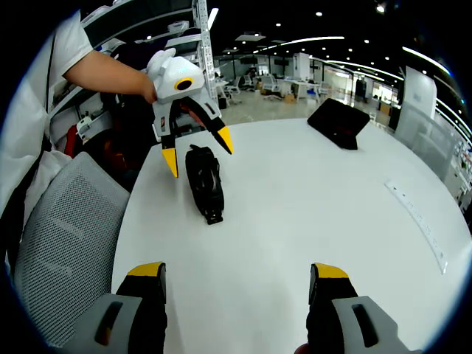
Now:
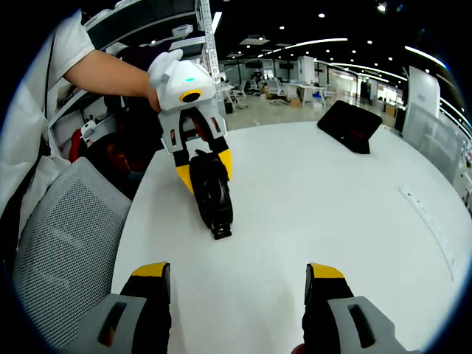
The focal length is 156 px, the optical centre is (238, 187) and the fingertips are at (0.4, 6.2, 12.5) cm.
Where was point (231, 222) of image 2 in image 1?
[222, 209]
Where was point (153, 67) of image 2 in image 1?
[151, 63]
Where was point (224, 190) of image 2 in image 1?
[216, 180]
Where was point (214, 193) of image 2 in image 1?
[208, 182]
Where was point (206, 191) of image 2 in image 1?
[200, 180]
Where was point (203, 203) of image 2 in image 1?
[197, 191]
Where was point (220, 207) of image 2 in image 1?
[213, 195]
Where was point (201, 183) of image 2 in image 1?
[196, 173]
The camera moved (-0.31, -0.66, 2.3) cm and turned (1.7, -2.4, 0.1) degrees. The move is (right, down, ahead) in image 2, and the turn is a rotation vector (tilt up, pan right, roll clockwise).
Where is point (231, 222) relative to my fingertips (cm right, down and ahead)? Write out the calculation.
In image 1: (222, 209)
Lens distortion: small
With the camera's turn undone = (222, 209) rotated by (-1.7, 2.4, -0.1) degrees = (229, 214)
Disparity in y = 214 - 222 = -8 px, too small to triangulate
Estimated depth ≈ 20.7 cm
Right of the camera = (x - centre x) · depth / focal length = (231 - 238) · 20.7 / 156 = -0.9 cm
Down from the camera = (y - centre y) · depth / focal length = (222 - 187) · 20.7 / 156 = 4.6 cm
Offset = (right, down, depth) - fingertips = (-0.9, 4.6, 20.7) - (0.4, 6.2, 12.5) = (-1.3, -1.6, 8.2) cm
Is that point where the fingertips would close? no
